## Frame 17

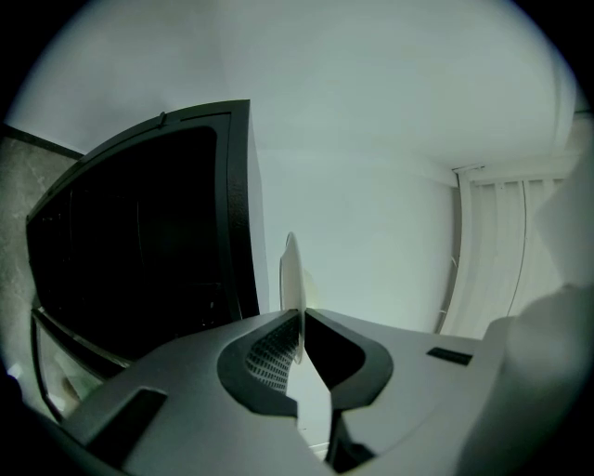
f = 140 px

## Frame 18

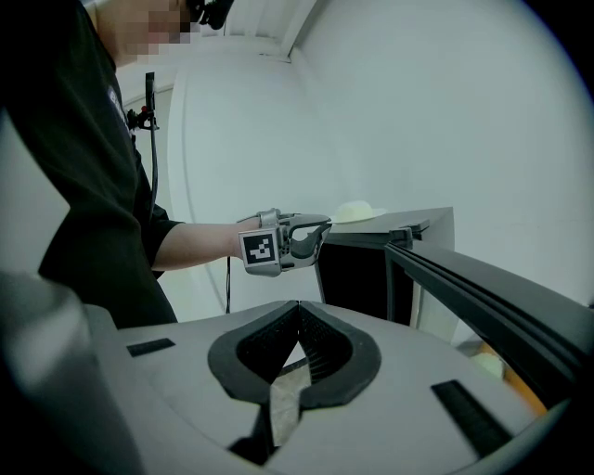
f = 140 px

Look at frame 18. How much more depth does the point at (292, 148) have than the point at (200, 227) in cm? about 58.2 centimetres
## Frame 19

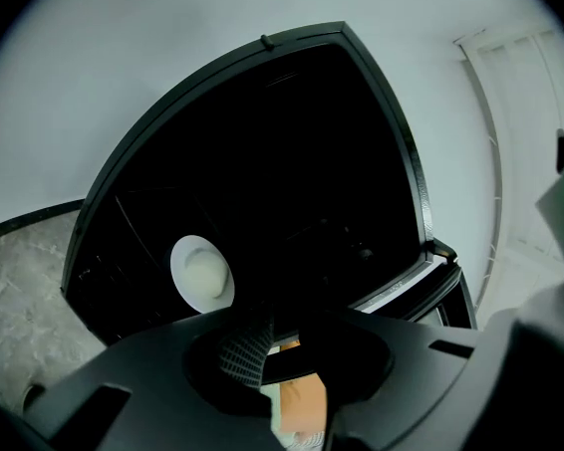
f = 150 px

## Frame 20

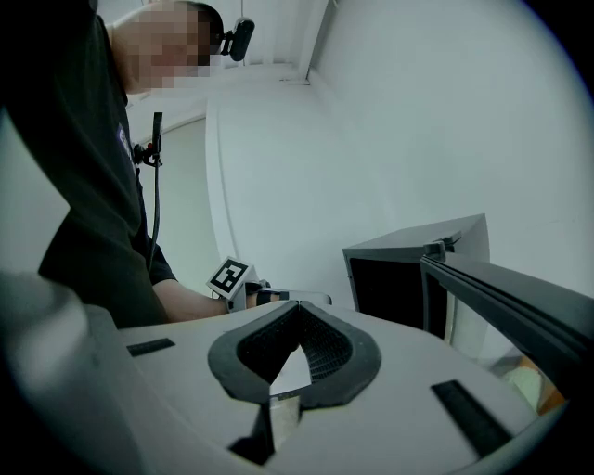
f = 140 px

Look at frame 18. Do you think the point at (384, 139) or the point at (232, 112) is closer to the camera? the point at (384, 139)
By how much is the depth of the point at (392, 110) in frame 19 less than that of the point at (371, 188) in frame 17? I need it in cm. 57.0 centimetres
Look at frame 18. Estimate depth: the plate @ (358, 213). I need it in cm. about 27.2 centimetres
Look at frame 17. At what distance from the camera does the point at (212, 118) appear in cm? about 10.7 centimetres
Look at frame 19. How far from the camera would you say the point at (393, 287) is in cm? about 18.6 centimetres
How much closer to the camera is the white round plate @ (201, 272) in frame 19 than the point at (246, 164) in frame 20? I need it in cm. 60.7 centimetres
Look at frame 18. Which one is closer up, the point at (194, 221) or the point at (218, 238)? the point at (218, 238)
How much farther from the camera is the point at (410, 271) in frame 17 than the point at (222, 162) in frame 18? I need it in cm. 14.0 centimetres
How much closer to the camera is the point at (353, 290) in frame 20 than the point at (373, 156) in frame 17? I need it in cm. 17.9 centimetres
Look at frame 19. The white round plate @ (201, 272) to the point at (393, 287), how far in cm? about 30.2 centimetres
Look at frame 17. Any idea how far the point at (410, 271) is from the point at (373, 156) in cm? about 80.0 centimetres
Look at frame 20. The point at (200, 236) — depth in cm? about 86.3 centimetres
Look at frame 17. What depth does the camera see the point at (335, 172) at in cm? about 63.4 centimetres
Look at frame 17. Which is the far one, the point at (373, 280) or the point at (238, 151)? the point at (373, 280)
